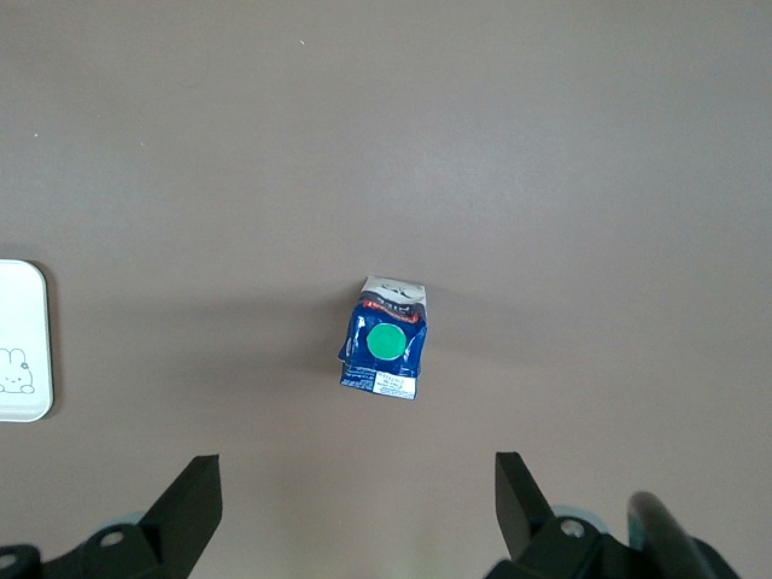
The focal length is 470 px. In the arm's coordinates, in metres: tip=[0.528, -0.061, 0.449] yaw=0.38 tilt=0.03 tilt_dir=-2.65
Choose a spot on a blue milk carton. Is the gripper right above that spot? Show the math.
Blue milk carton: at (379, 355)
Spot straight below the gripper: (383, 324)
Gap right in the image ≈ -0.004 m
Gap up in the image ≈ -0.025 m
Image right, in the arm's axes = (cos(yaw), sin(yaw)) = (cos(0.38), sin(0.38)) = (0.929, 0.371)
Image up, in the arm's axes = (-sin(yaw), cos(yaw)) = (-0.371, 0.929)
Move = gap right * image right + gap up * image up = -0.004 * (0.929, 0.371) + (-0.025) * (-0.371, 0.929) = (0.006, -0.025) m
Target = tip + move = (0.528, -0.061) + (0.006, -0.025) = (0.534, -0.086) m
Length of the move = sqrt(0.006^2 + (-0.025)^2) = 0.026 m
Lined up (within 0.02 m)? 0.026 >= 0.02, so no
